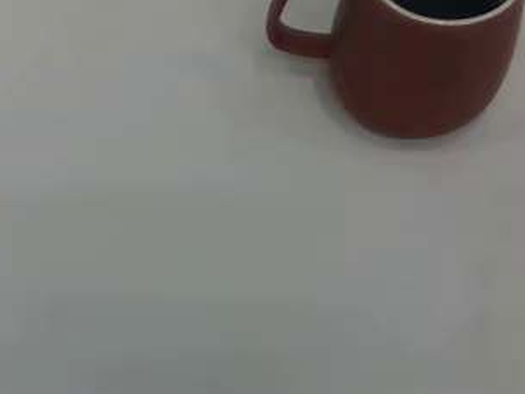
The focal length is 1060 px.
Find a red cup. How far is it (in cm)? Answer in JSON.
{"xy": [423, 30], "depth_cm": 49.4}
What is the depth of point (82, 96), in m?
0.586
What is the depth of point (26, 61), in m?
0.597
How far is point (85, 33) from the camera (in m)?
0.605
